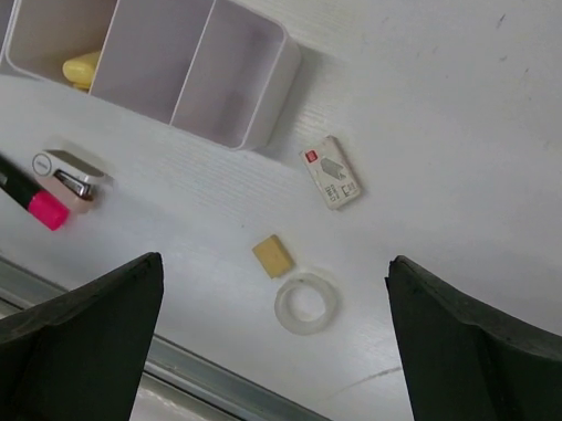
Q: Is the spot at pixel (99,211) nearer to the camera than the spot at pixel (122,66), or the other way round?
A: The spot at pixel (122,66).
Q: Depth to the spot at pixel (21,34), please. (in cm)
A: 27.2 cm.
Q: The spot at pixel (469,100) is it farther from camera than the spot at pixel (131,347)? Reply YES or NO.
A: YES.
